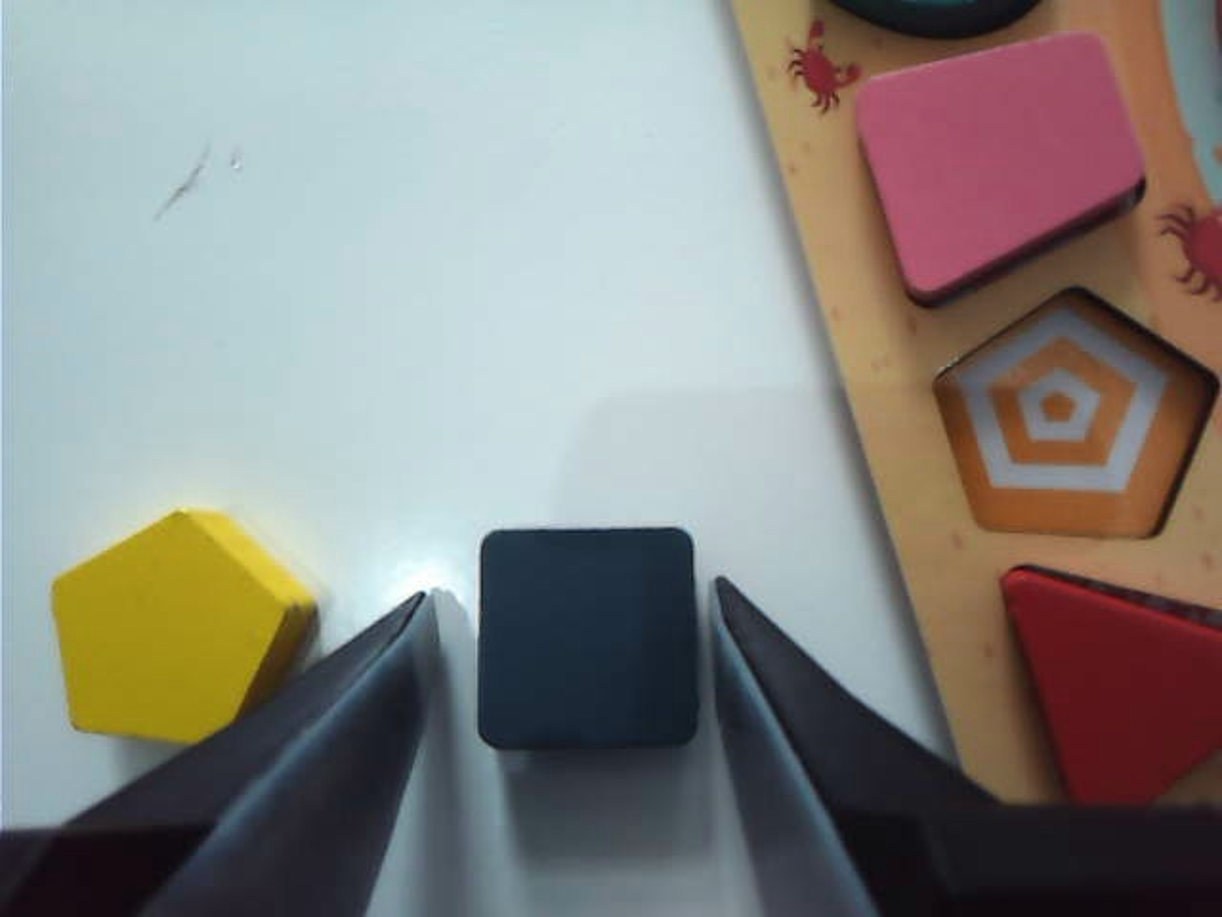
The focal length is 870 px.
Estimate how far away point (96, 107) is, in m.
0.148
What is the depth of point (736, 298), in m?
0.137
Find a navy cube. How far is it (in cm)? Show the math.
Position in the image: (587, 610)
Opposite edges: (585, 529), (588, 746)
Size in pixels = sqrt((588 - 585)**2 + (746 - 529)**2) = 217 px
Physical size ~ 3.1 cm
Distance from the camera = focal length * physical size / size in pixels = 870 * 3.1 / 217 = 12.4 cm
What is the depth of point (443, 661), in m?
0.138
